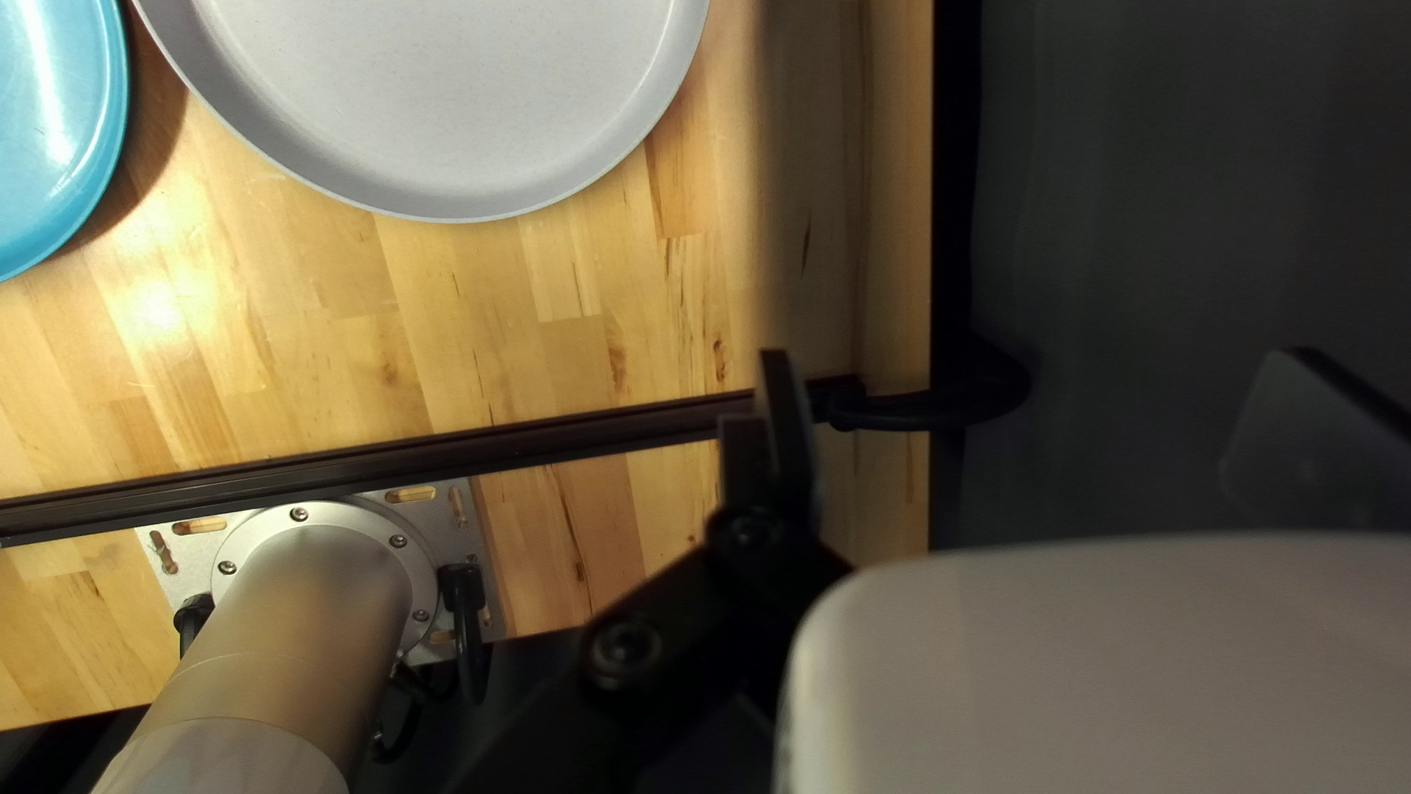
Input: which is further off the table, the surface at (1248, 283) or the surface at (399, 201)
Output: The surface at (1248, 283)
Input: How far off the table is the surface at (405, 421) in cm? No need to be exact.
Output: 0 cm
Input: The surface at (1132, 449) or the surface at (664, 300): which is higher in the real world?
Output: The surface at (1132, 449)
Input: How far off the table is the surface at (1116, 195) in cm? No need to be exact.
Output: 4 cm
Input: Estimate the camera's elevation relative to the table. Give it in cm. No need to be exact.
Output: 41 cm
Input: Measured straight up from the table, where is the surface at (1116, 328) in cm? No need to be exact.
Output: 5 cm
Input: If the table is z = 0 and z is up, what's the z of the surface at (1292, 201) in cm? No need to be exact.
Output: 13 cm
